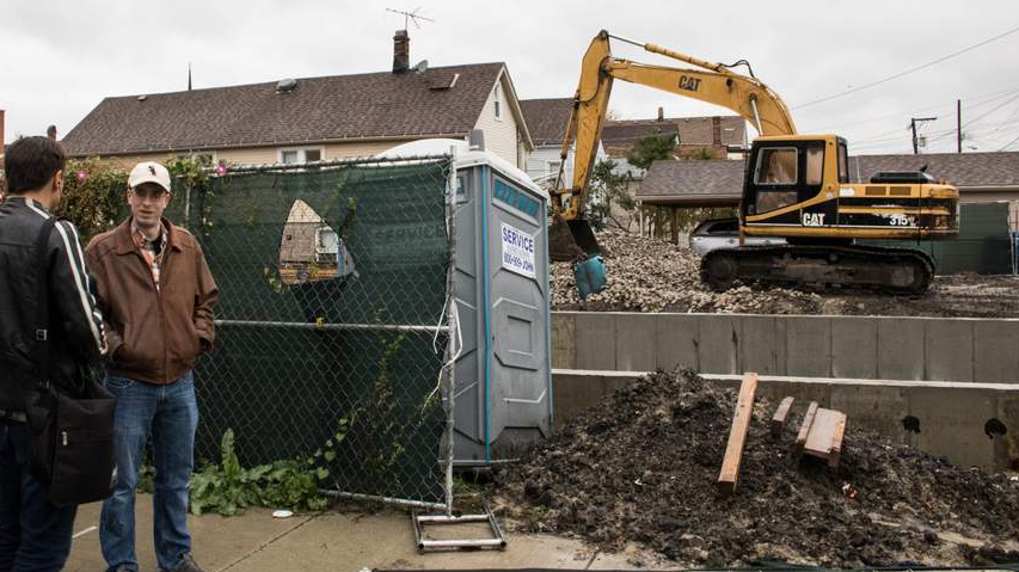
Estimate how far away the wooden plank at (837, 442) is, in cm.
509.8
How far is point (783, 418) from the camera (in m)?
5.457
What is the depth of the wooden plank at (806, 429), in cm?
551.8
